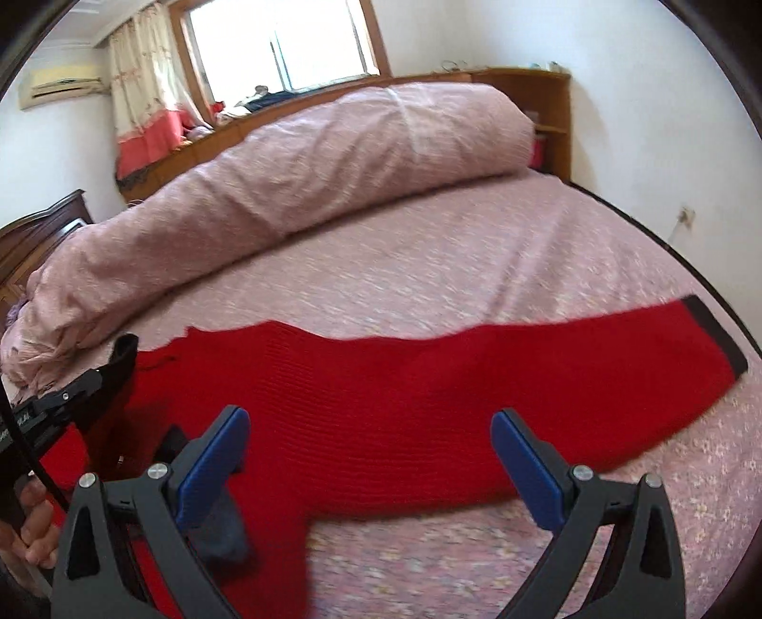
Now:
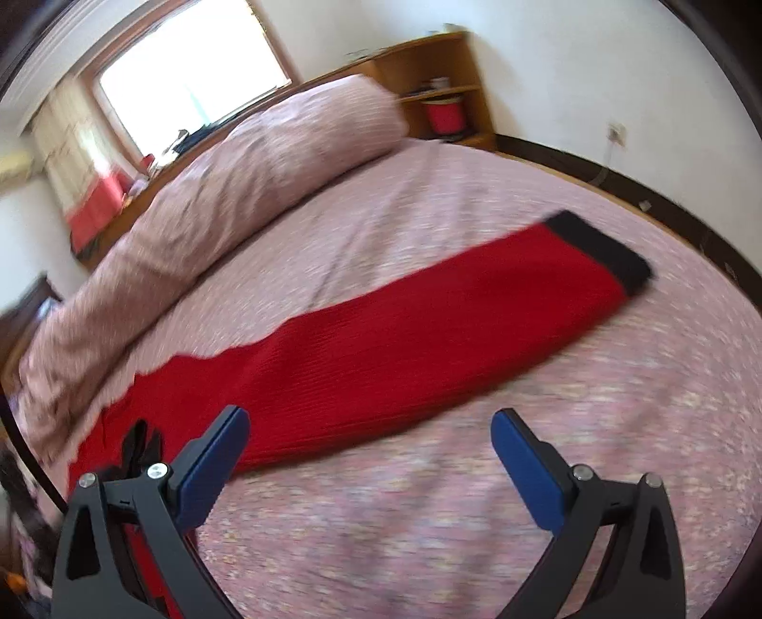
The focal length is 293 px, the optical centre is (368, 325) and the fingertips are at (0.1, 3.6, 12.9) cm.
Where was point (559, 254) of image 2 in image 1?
[696, 333]
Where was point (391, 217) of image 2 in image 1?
[558, 247]
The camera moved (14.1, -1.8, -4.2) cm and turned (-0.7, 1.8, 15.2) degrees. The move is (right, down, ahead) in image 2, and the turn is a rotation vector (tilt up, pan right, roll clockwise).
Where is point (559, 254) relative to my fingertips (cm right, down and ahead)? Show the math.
Match in image 1: (696, 333)
Lens distortion: too large to triangulate
Depth by eye: about 17.8 cm
Right of the camera: about 14.2 cm
Down from the camera: about -5.3 cm
From the fingertips = (right, down, depth) - fingertips = (14.2, -5.3, 17.8) - (0.1, 3.6, 12.9) = (14.1, -8.9, 4.9) cm
If I closed now, would that point be between the fingertips? no
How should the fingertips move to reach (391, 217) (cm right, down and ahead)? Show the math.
Match in image 1: (558, 247)
Lens distortion: too large to triangulate
Depth by eye: about 31.2 cm
Right of the camera: about 2.6 cm
Down from the camera: about -12.1 cm
From the fingertips = (right, down, depth) - fingertips = (2.6, -12.1, 31.2) - (0.1, 3.6, 12.9) = (2.5, -15.7, 18.3) cm
If I closed now, would that point be between the fingertips? no
